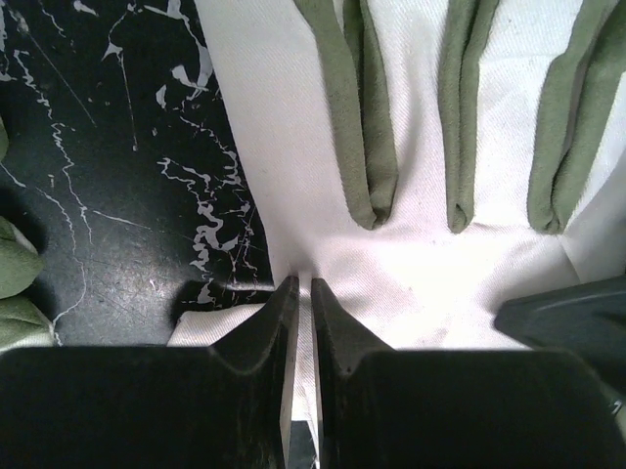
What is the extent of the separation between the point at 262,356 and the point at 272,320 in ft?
0.082

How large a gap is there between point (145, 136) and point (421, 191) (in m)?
0.093

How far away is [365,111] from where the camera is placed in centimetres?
12.3

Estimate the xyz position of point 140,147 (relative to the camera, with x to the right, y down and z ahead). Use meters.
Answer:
(-0.049, -0.027, 0.114)

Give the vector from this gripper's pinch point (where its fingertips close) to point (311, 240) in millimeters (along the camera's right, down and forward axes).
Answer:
(3, -18, -6)

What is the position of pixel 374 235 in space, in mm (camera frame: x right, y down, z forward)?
(26, -1, 145)

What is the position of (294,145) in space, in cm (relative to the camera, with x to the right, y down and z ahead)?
(-0.3, -3.0, 12.4)

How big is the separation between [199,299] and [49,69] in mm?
85

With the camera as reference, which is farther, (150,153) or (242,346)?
(150,153)

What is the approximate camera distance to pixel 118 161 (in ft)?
0.374

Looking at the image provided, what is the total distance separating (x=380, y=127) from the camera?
0.125 metres

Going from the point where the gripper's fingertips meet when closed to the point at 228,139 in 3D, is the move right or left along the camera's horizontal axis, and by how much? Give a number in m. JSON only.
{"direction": "left", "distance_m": 0.024}

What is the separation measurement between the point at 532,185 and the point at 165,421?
14.8cm

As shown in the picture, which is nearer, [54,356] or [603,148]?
[54,356]

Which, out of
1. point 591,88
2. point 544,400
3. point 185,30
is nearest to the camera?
point 544,400

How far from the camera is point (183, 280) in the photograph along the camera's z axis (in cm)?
13.9

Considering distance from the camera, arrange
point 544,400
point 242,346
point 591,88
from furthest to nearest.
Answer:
point 591,88 > point 242,346 > point 544,400

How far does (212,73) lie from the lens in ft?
0.365

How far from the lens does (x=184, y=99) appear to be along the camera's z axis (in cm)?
11.2

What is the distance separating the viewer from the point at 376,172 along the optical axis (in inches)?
5.21

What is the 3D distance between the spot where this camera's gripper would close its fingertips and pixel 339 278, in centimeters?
1.5

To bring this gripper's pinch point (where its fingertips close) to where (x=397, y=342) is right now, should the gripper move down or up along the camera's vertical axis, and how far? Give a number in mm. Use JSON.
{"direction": "down", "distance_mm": 28}

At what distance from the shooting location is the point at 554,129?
0.432 ft

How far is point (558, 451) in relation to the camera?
0.029m

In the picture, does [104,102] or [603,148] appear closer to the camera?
[104,102]

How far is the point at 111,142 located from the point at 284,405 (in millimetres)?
88
